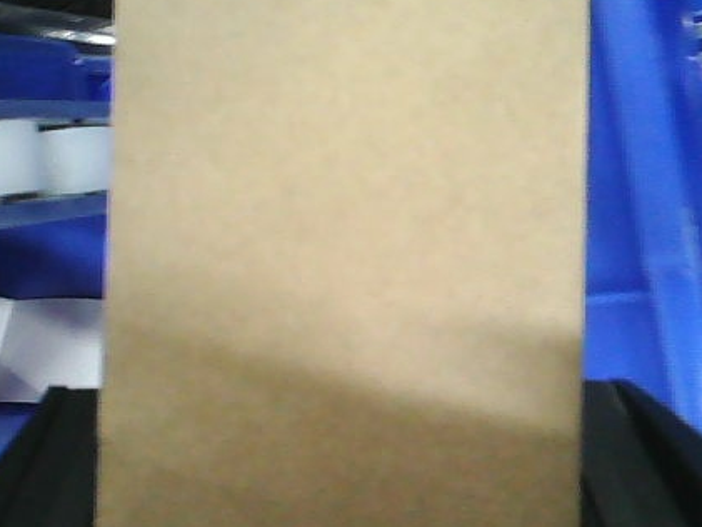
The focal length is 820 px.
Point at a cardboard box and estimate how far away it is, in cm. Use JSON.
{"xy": [347, 174], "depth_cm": 8.7}
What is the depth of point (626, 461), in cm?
9.0
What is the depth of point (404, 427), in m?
0.087
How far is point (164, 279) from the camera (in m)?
0.090
